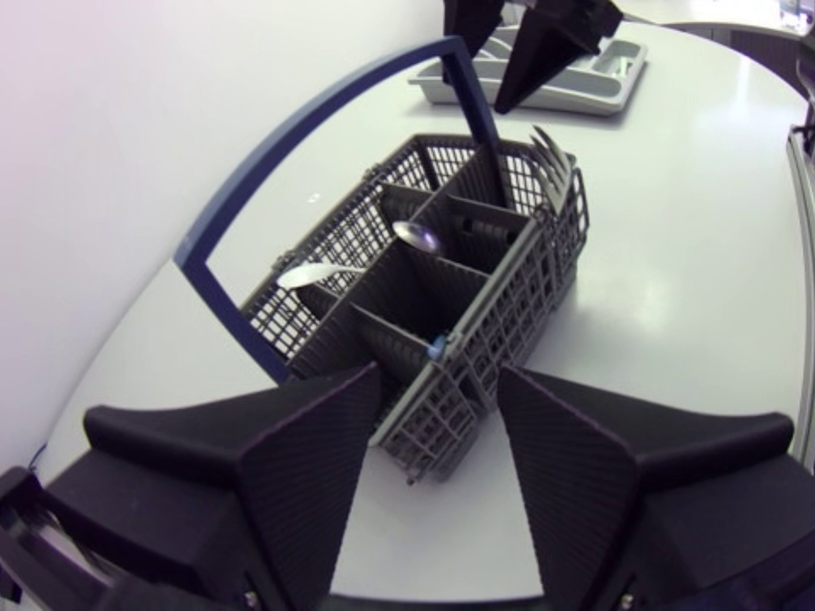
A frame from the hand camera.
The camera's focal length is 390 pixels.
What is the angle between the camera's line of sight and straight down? 42°
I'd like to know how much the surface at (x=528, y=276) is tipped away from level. 88°
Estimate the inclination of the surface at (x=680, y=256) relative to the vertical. 90°
